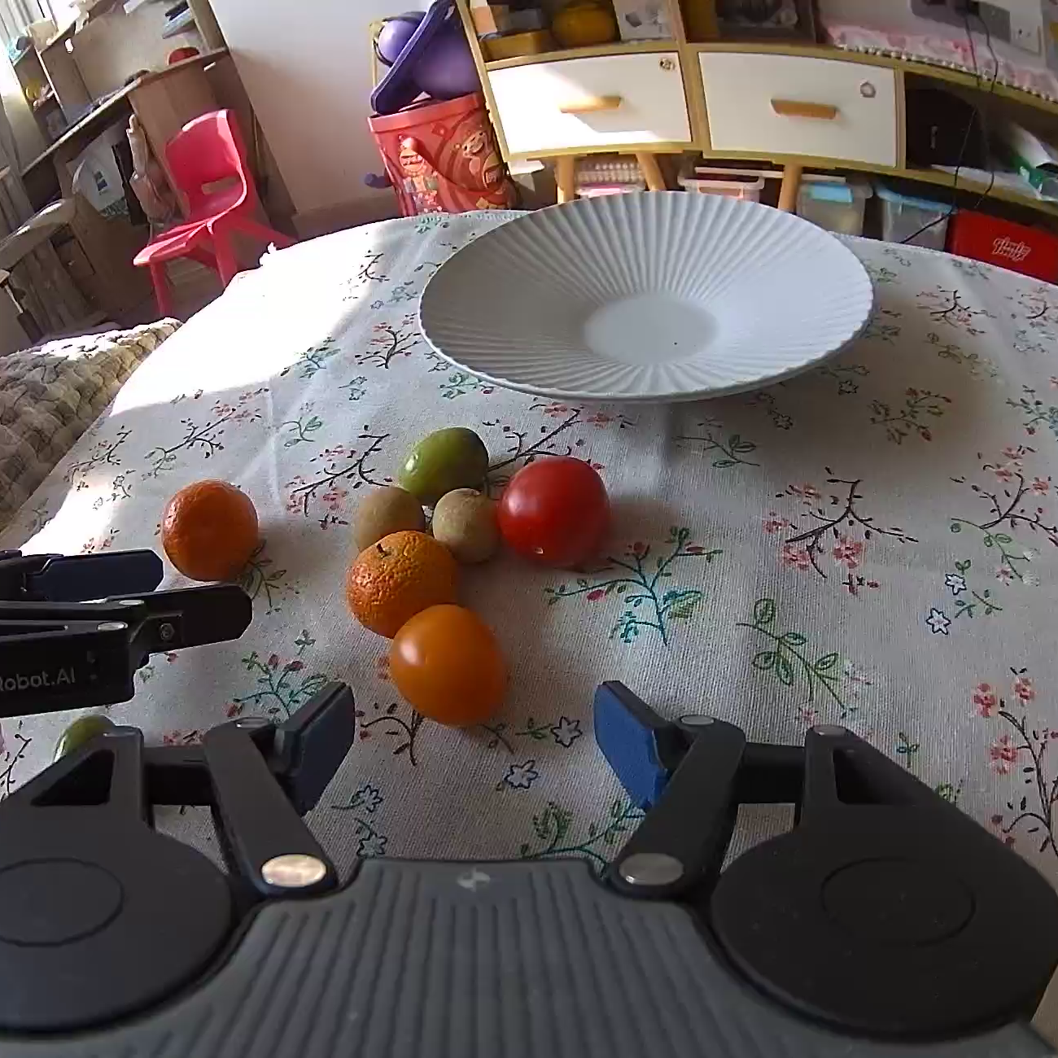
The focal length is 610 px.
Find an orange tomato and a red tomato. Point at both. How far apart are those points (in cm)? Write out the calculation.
Orange tomato: pixel (446, 659), depth ~ 16.3 cm
Red tomato: pixel (555, 516), depth ~ 18.7 cm
Offset in the image plane ~ 5.2 cm
Depth offset = 18.7 - 16.3 = 2.4 cm
Straight-line distance = sqrt(offset in the image plane**2 + depth offset**2) = sqrt(5.2**2 + 2.4**2) = 5.7 cm
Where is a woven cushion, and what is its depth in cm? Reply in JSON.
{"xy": [21, 413], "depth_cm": 35.9}
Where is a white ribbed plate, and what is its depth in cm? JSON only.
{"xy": [645, 295], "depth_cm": 28.9}
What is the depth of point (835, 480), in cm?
19.5
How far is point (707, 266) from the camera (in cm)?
27.9
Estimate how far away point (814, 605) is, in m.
0.166
